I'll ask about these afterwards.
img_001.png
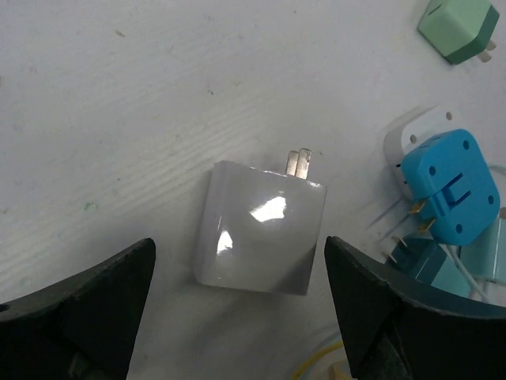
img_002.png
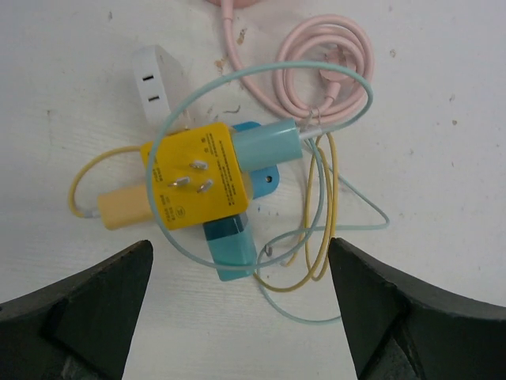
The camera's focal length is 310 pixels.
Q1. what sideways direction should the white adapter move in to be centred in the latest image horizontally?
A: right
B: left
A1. A

